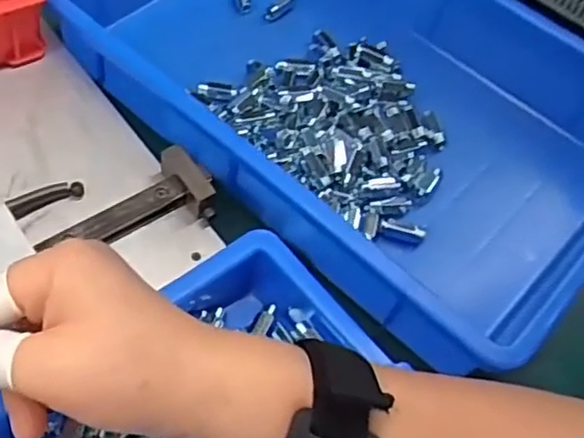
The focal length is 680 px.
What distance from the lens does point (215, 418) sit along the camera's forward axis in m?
0.246

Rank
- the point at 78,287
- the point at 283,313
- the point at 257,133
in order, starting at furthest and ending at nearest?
the point at 257,133 > the point at 283,313 > the point at 78,287

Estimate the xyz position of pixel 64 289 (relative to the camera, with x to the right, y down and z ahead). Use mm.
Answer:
(-83, 26, 239)

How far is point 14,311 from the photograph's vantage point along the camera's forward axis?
0.244 m

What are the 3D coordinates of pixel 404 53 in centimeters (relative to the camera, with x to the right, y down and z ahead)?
(8.7, -13.1, 56.0)

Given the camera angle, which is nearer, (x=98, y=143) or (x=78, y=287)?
(x=78, y=287)

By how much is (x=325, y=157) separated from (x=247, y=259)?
9.6cm

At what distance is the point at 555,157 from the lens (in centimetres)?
52.6

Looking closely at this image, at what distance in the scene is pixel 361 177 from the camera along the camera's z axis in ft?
1.473

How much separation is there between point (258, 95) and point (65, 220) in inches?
6.35

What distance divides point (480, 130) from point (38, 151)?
1.118 feet

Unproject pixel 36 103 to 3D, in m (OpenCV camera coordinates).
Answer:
(-0.162, -0.073, 0.411)

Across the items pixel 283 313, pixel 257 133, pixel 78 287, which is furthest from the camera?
pixel 257 133

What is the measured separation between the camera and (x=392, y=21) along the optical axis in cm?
54.7

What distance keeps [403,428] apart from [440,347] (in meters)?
0.112

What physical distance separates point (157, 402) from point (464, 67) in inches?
15.35

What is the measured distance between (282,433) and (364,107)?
0.928ft

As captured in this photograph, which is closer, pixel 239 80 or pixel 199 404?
pixel 199 404

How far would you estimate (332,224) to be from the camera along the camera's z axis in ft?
1.200

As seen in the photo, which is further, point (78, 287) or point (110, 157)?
point (110, 157)

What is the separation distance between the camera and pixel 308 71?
0.500 m

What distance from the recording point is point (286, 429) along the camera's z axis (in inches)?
9.85

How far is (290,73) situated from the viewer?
0.495 metres
